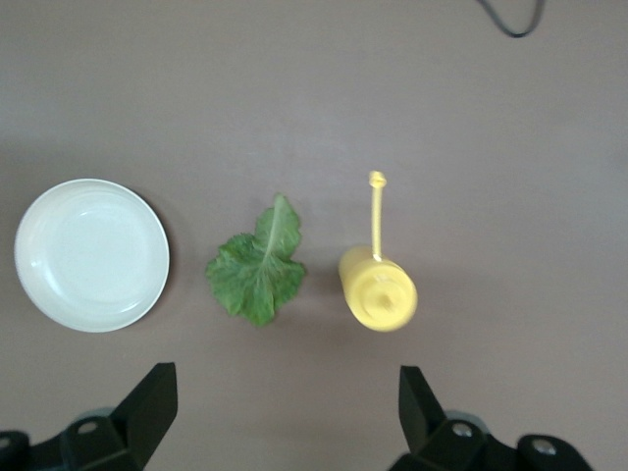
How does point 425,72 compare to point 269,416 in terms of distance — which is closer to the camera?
point 425,72

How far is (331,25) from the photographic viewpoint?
1.581 ft

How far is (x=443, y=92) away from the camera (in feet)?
1.60

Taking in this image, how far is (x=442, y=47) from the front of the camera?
1.587 ft

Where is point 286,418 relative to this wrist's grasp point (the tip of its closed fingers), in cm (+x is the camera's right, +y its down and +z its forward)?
(-3.2, 19.3, 36.3)

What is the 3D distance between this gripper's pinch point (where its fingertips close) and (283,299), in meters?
0.35

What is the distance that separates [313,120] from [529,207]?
12.11 inches

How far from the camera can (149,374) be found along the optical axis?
0.14 metres

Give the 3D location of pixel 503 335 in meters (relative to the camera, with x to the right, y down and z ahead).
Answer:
(0.256, 0.134, 0.515)

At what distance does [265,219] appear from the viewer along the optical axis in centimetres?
49.8

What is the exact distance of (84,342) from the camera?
20.45 inches

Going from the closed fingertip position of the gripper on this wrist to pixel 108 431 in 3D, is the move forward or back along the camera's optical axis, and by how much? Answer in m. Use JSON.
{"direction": "back", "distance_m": 0.057}

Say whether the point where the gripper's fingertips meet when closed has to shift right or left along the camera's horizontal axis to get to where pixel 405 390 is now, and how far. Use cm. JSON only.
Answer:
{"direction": "right", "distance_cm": 4.3}

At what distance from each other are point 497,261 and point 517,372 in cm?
15.8

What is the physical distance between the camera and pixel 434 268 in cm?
50.8

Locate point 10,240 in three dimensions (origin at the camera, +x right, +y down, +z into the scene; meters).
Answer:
(-0.414, 0.005, 0.508)

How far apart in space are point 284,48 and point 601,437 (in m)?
0.68

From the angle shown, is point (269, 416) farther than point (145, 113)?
Yes

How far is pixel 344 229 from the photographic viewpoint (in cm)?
50.5

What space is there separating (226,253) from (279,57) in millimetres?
262

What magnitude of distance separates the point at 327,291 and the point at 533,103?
365mm

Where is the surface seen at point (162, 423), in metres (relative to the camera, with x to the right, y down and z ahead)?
(-0.056, 0.067, 0.136)

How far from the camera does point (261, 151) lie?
0.50 metres

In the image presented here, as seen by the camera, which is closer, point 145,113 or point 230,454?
point 145,113

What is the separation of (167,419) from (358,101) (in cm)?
43.9
